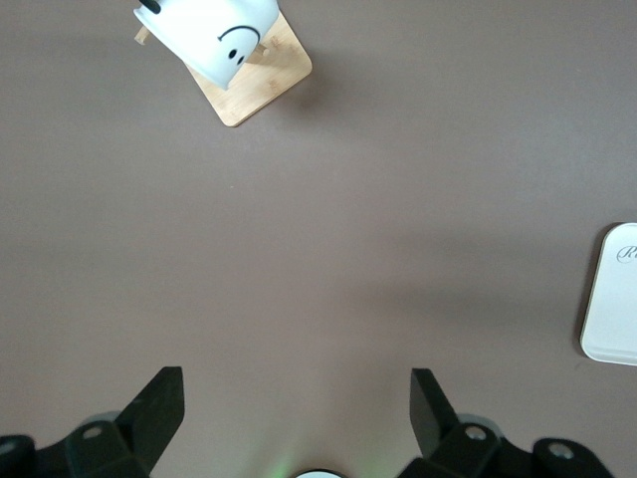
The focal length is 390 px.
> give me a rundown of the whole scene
A white cup with a smiley face sits tilted on a wooden stand at the top edge, cut off by the frame. A white item with rounded corners and a small dark logo is partly visible at the right. Black gripper fingers come in from the bottom, and most of the grey-brown surface between them is empty.
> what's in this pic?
A mostly bare grey-brown surface with a smiley cup on a wooden stand, part of a white rounded item, and black gripper fingers.
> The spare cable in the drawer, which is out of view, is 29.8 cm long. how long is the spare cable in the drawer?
The spare cable is 29.8 cm long.
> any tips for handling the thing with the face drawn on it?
Grip gently, avoid knocking it.
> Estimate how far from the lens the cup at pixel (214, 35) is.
12.6 inches.
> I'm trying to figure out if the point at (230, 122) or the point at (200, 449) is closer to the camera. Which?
The point at (230, 122).
